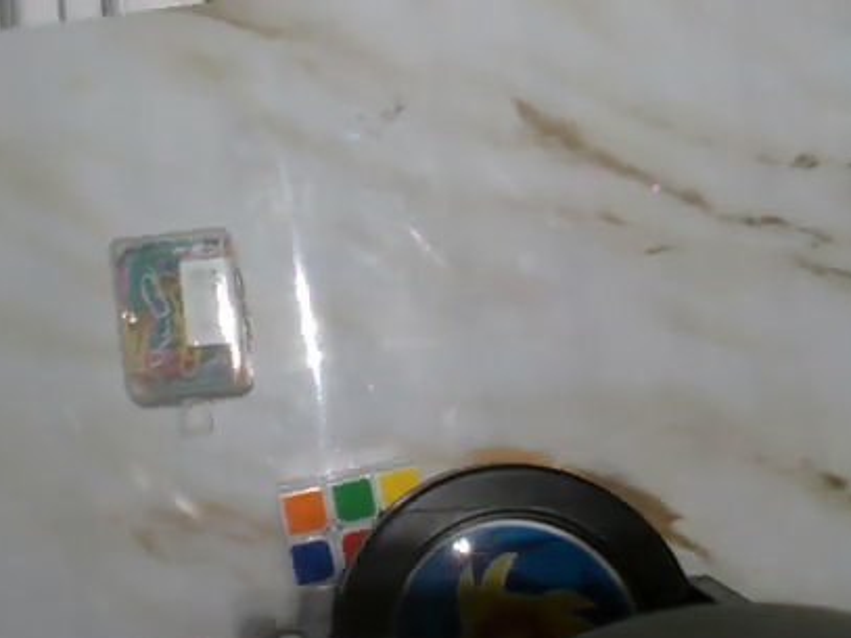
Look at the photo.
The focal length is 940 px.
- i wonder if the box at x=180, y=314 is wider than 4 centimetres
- Yes
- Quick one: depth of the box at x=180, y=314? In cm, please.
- 39.7 centimetres or so.
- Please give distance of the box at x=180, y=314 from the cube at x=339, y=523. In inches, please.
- I get 4.4 inches.
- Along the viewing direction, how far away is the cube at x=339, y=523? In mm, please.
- 359 millimetres.
